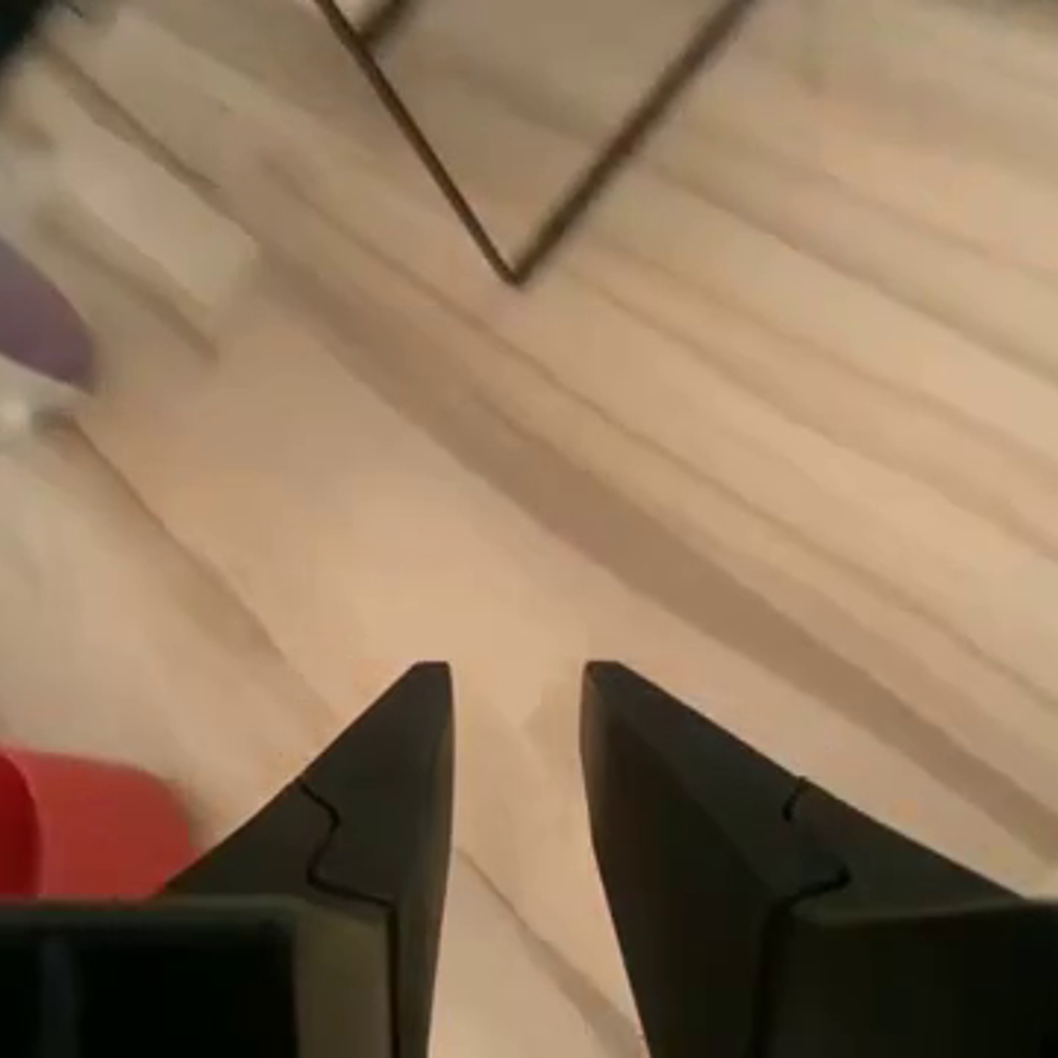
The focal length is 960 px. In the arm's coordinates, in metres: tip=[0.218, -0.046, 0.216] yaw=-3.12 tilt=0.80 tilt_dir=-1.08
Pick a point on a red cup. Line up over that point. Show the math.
Red cup: at (13, 824)
Going straight down, the gripper lands at: (775, 807)
Error right in the picture ≈ -0.291 m
Error up in the picture ≈ -0.004 m
Picture right, in the arm's axes = (cos(yaw), sin(yaw)) = (cos(-3.12), sin(-3.12)) = (-1.000, -0.022)
Picture up, in the arm's axes = (-sin(yaw), cos(yaw)) = (0.022, -1.000)
Move = error right × picture right + error up × picture up = -0.291 × (-1.000, -0.022) + (-0.004) × (0.022, -1.000) = (0.291, 0.010) m
Goal = tip + move = (0.218, -0.046) + (0.291, 0.010) = (0.509, -0.036) m
Distance to move = √(0.291² + 0.010²) = 0.291 m
Lined up to begin with (within 0.02 m)? 0.291 ≥ 0.02, so no
